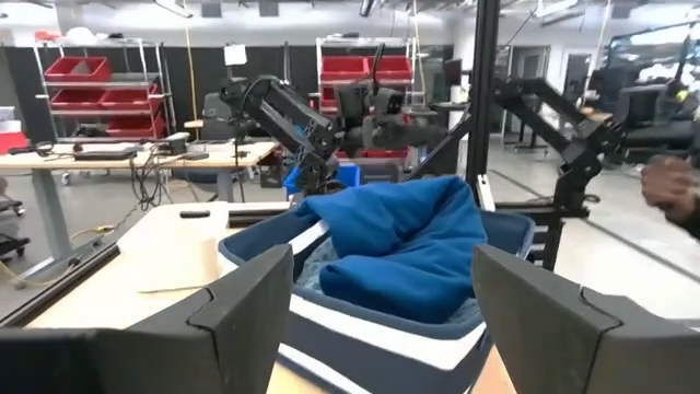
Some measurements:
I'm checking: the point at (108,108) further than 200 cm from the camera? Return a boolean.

true

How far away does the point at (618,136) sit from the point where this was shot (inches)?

I'd say 28.8 in.

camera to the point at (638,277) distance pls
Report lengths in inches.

88.2 in from the camera.

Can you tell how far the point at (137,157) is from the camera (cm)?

Looks like 206.6 cm.

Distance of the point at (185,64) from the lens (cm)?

About 447.9 cm from the camera.

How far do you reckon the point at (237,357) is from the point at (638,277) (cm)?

It comes to 289.0 cm.

